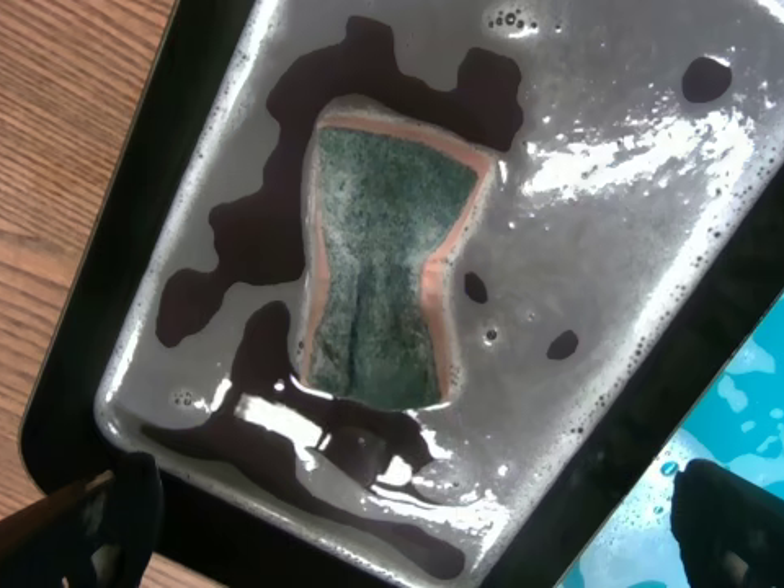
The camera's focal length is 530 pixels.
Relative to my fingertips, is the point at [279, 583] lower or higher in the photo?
lower
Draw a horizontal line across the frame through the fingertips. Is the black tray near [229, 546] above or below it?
below
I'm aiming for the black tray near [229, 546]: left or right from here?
left
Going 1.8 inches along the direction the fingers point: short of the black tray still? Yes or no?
yes
